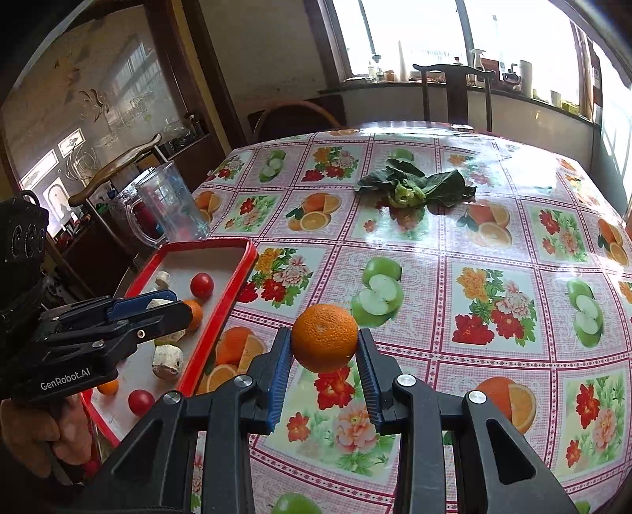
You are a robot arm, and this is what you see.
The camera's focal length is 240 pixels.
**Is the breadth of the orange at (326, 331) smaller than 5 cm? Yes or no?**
Yes.

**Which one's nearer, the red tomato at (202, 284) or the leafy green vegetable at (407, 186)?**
The red tomato.

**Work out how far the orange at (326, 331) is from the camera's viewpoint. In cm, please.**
10.9 cm.

